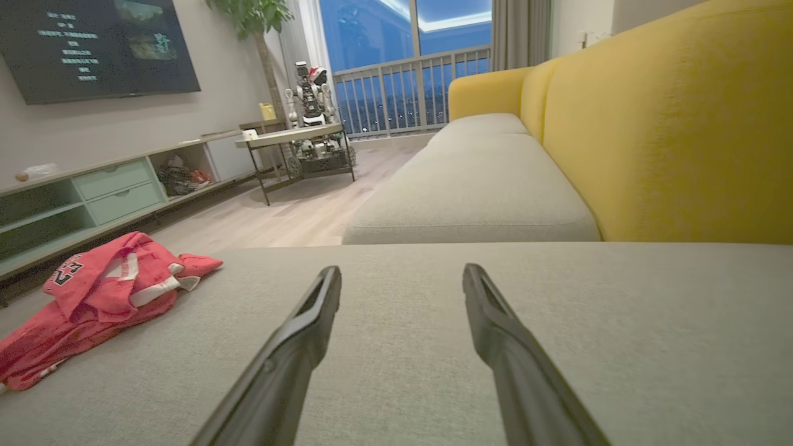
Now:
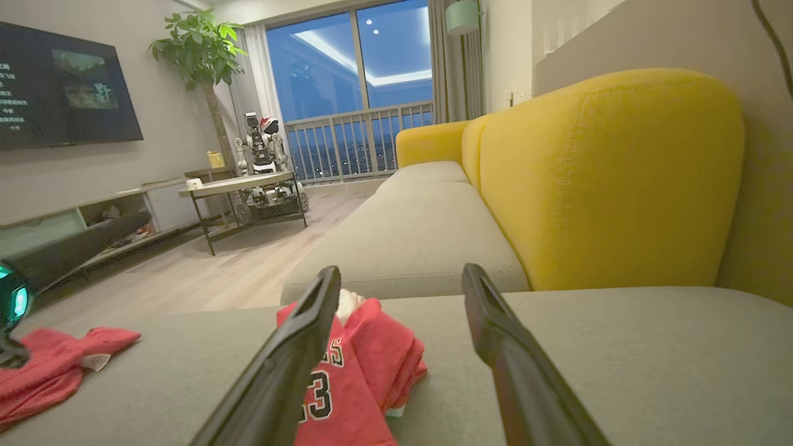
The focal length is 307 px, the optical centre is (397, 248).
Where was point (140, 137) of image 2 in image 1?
[197, 89]
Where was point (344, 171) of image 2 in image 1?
[391, 125]
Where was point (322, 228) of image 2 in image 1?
[370, 183]
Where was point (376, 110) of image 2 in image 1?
[427, 57]
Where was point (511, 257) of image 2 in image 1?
[583, 209]
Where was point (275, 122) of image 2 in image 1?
[324, 73]
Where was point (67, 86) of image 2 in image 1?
[131, 36]
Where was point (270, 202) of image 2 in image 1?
[319, 155]
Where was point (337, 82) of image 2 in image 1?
[386, 28]
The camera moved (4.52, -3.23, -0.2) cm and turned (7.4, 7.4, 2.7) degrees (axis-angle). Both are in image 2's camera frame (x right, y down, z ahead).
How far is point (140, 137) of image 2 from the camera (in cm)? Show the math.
In image 1: (197, 89)
Lens distortion: too large to triangulate
Estimated depth ~ 246.4 cm
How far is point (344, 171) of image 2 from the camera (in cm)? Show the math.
In image 1: (391, 125)
Lens distortion: small
With the camera's turn undone = (391, 125) rotated by (-7.4, -7.4, -2.7) degrees = (347, 169)
Shift in x = 347 - 344 = 3 px, too small to triangulate
Estimated depth ~ 410.4 cm
